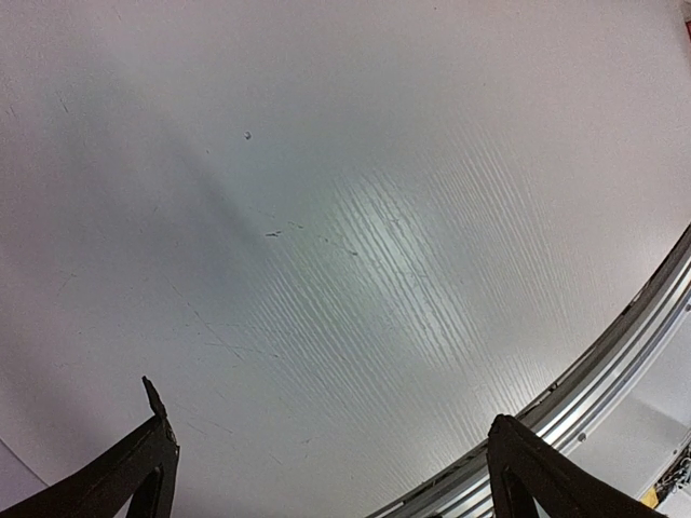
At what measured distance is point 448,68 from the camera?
8.88 inches

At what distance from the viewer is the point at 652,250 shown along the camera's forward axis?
316 millimetres

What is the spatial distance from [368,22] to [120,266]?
8.84 inches

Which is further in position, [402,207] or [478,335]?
[478,335]

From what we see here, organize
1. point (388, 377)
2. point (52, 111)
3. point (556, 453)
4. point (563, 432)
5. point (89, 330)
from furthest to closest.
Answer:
1. point (563, 432)
2. point (388, 377)
3. point (89, 330)
4. point (52, 111)
5. point (556, 453)

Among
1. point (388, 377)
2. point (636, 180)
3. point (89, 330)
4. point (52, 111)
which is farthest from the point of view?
point (636, 180)

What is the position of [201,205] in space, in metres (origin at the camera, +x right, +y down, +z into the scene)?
(-0.081, -0.028, 0.212)

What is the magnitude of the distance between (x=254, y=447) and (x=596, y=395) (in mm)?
361

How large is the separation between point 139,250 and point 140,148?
0.208ft

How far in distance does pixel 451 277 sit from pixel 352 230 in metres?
0.08

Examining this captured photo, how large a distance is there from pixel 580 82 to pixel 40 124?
418mm

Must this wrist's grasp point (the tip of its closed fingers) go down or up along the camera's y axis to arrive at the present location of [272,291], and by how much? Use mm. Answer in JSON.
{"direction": "up", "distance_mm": 28}

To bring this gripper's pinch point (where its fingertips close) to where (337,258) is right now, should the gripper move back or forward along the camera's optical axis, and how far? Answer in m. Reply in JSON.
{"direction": "forward", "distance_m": 0.144}

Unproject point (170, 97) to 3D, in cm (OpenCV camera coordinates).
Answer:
(-10.0, -9.3, 19.4)

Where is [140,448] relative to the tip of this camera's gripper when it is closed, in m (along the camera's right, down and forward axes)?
(-0.048, -0.005, -0.020)

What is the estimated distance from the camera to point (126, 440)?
0.241ft

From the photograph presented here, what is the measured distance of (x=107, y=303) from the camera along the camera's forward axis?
211mm

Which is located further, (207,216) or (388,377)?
(388,377)

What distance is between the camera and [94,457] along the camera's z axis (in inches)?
9.03

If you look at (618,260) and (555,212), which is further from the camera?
(618,260)

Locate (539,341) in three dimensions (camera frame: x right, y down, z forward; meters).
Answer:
(0.184, 0.081, 0.294)

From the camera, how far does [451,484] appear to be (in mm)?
308

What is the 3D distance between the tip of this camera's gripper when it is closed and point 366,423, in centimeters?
19.7

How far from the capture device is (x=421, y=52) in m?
0.22

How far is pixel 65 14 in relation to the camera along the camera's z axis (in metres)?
0.16

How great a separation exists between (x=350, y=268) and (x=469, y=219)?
9.3 cm

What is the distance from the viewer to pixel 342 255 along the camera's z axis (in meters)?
0.24
